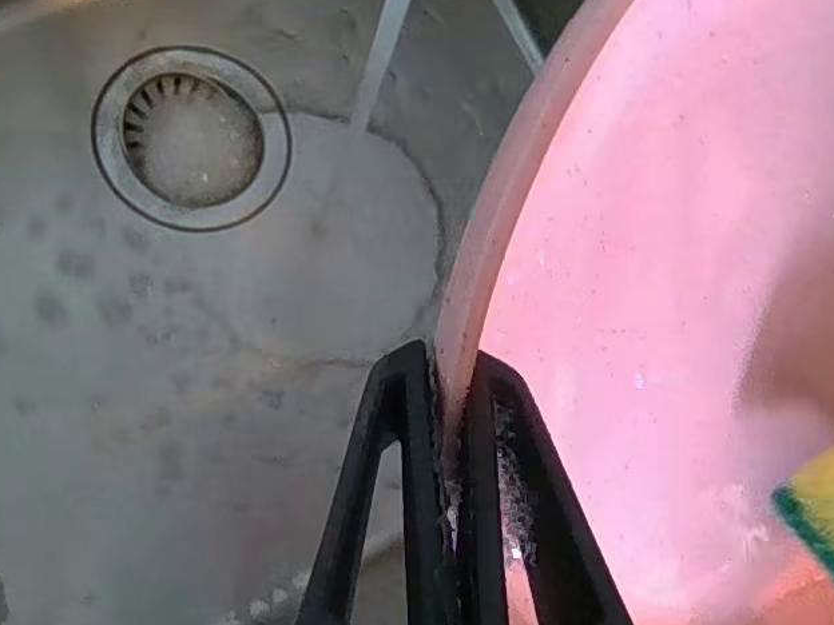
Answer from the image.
I need the width of the drain strainer. -> Somewhere near 11.7 cm.
